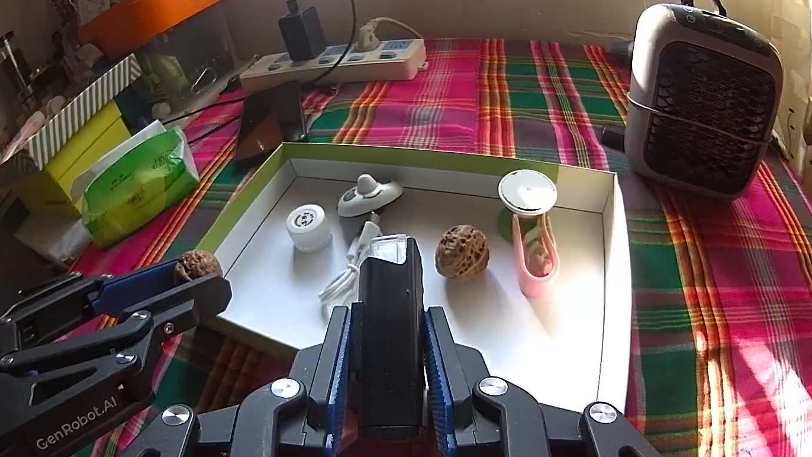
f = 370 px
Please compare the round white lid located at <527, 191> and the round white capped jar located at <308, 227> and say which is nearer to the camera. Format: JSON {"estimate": "round white lid"}
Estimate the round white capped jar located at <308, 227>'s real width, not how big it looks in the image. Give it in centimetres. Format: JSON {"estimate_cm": 2.6}
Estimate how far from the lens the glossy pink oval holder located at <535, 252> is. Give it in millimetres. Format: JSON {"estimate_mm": 185}
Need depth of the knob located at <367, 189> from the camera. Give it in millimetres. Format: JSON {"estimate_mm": 231}
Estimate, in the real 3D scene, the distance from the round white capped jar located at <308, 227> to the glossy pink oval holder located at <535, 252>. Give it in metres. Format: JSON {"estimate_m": 0.136}
